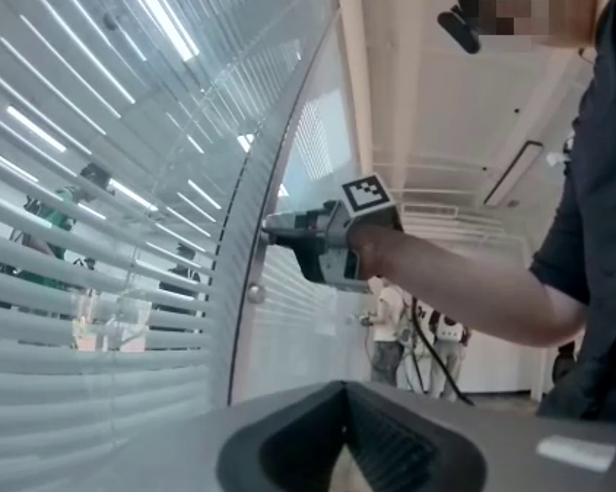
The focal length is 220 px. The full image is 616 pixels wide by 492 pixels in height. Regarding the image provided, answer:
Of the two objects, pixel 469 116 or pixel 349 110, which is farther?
pixel 469 116

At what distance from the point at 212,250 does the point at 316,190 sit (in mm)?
465

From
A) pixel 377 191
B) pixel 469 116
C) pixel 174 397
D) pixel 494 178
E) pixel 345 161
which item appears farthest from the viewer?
pixel 494 178

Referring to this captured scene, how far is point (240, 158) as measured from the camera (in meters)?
0.305

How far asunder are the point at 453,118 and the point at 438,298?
2.813 m

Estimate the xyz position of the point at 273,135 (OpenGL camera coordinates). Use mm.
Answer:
(-63, 200, -384)

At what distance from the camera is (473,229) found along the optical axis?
2967 mm

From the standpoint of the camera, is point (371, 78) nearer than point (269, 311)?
No

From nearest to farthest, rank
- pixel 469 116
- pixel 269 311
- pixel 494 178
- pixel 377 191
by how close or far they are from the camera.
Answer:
pixel 377 191 → pixel 269 311 → pixel 469 116 → pixel 494 178

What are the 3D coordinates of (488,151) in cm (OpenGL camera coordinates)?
(227.4, 131.0, -224.4)

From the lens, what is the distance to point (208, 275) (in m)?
0.254

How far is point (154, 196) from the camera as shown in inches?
7.47

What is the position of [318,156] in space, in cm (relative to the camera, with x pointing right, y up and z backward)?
(3.1, 28.0, -67.6)

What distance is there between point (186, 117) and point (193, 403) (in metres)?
0.320

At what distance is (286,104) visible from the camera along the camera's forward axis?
0.418 metres

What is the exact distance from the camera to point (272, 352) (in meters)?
0.411

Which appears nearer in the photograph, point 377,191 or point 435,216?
point 377,191

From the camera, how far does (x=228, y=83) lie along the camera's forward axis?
0.856 ft

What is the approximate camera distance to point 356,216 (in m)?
0.273

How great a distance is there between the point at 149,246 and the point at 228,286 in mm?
123

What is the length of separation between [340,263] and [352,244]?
29 mm

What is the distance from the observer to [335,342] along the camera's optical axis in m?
0.951

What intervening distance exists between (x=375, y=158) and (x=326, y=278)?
3.165 metres
